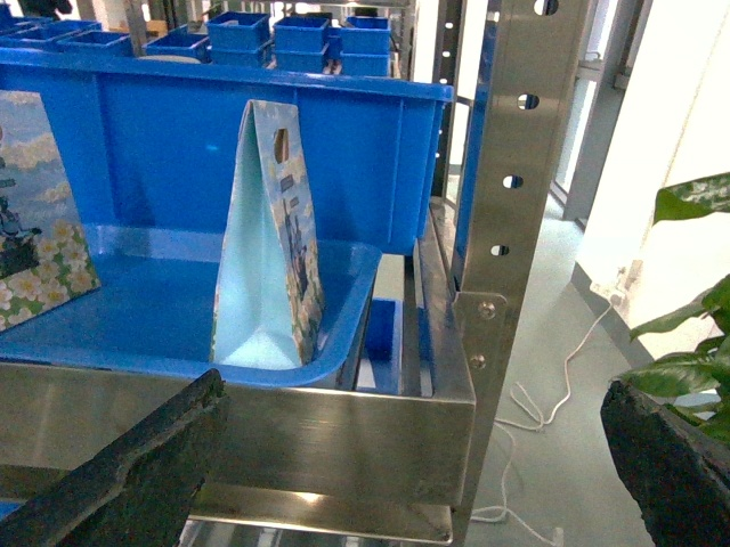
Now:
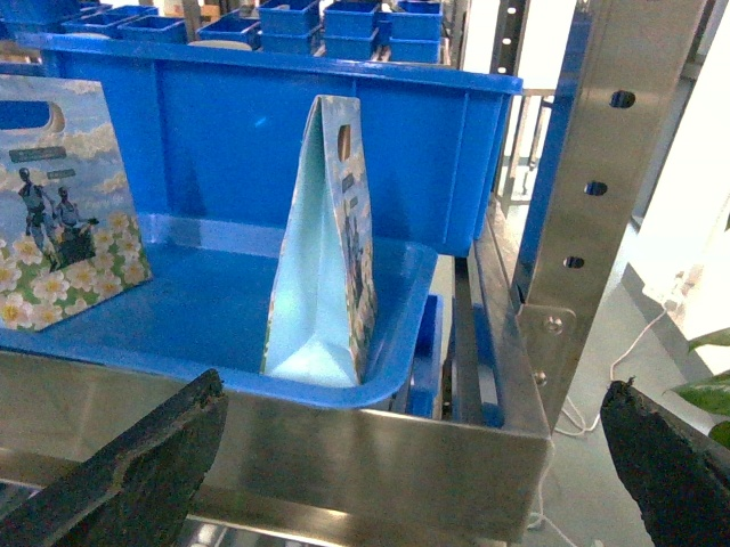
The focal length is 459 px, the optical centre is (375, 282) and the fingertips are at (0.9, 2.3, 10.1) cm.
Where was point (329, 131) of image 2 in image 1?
[262, 133]
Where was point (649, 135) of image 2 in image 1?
[554, 132]
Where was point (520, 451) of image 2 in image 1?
[450, 417]
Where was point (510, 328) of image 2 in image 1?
[447, 315]
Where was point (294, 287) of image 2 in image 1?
[238, 281]
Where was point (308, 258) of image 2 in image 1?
[250, 253]
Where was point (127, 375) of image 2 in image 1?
[80, 373]
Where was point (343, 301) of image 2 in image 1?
[284, 291]
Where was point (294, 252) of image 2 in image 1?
[236, 247]
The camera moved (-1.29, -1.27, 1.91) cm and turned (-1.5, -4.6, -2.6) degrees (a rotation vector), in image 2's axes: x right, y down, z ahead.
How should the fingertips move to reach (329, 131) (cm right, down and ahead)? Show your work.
Match in image 1: (262, 133)
Lens distortion: small
Without the rotation = (262, 133) rotated by (1.5, 4.6, 2.6) degrees = (307, 118)
Disparity in x = 307 - 329 = -22 px
Pixels from centre = 307 - 375 = -68 px
Depth = (focal length · move right - pixels from centre · move ahead) / disparity = (459 · (-1.29) - (-68) · 1.91) / (-22) = (-592.11 - (-129.88)) / (-22) = -462.23 / (-22) = 21.0 cm
Right of the camera = (x - centre x) · depth / focal length = (329 - 375) · 21.0 / 459 = -2.1 cm
Down from the camera = (y - centre y) · depth / focal length = (131 - 282) · 21.0 / 459 = -6.9 cm
From the fingertips = (right, down, depth) - fingertips = (-2.1, -6.9, 21.0) - (0.9, 2.3, 10.1) = (-3.0, -9.2, 10.9) cm
Between the fingers? no
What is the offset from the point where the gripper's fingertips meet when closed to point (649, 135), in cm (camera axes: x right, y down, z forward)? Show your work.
Match in image 1: (554, 132)
Lens distortion: small
Without the rotation = (554, 132) rotated by (1.5, 4.6, 2.6) degrees = (607, 122)
Disparity in x = 607 - 649 = -42 px
Pixels from centre = 607 - 375 = 232 px
Depth = (focal length · move right - pixels from centre · move ahead) / disparity = (459 · (-1.29) - 232 · 1.91) / (-42) = (-592.11 - 443.12) / (-42) = -1035.23 / (-42) = 24.6 cm
Right of the camera ≈ 14.8 cm
Down from the camera ≈ -8.0 cm
From the fingertips = (right, down, depth) - fingertips = (14.8, -8.0, 24.6) - (0.9, 2.3, 10.1) = (13.9, -10.3, 14.5) cm
Between the fingers? no
